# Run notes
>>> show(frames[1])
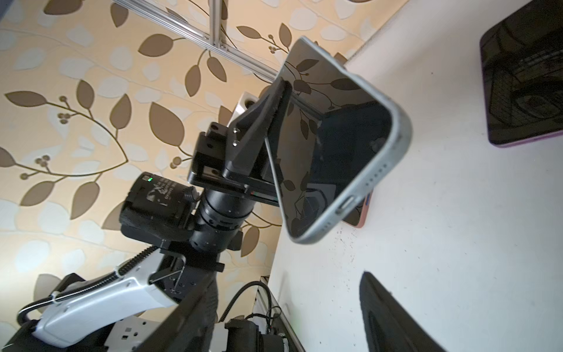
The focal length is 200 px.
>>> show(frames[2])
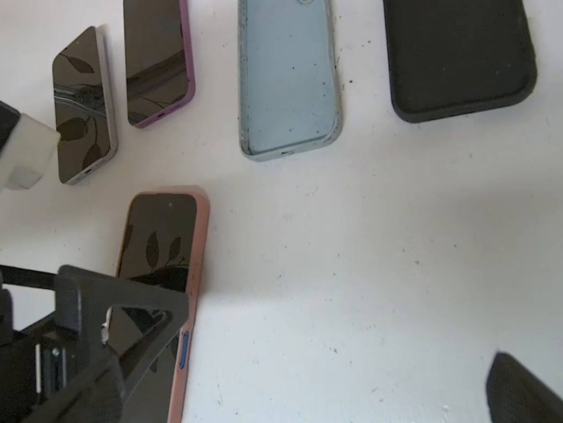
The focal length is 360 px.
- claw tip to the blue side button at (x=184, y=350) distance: 177 mm
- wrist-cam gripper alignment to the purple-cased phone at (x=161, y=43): left 124 mm, up 35 mm
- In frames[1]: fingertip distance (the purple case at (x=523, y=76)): 296 mm
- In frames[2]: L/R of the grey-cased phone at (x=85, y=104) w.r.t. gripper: left
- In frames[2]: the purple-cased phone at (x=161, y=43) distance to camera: 324 mm
